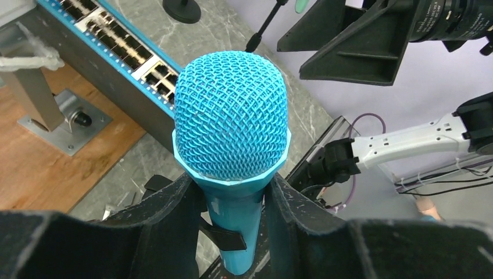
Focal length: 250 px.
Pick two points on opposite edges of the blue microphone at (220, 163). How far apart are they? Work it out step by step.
True size ≈ 4.2 cm
Opposite edges: (179, 163), (283, 163)
Size in the image = 283 - 179 = 104 px
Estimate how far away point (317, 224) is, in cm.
7.0
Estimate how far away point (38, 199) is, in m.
0.38
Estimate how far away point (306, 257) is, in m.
0.05
